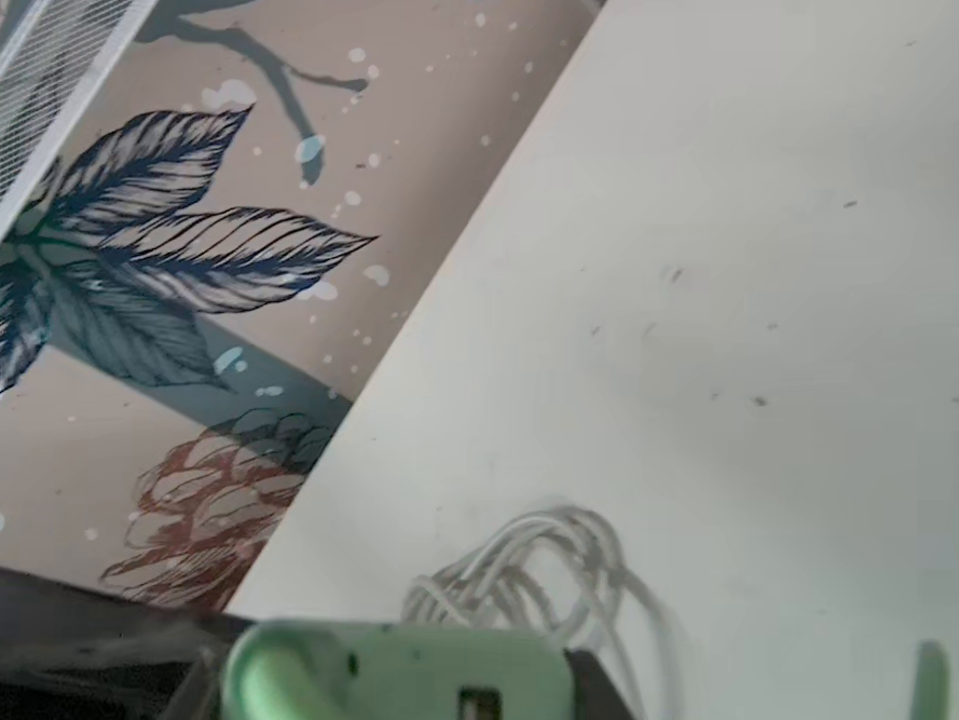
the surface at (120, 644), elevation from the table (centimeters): 28.5
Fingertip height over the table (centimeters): 27.5
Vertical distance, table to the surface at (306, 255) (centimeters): 8.4
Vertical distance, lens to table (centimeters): 34.4
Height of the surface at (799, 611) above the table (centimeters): 0.0
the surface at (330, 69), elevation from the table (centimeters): 15.8
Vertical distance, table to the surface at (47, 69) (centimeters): 33.9
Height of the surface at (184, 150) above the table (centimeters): 22.4
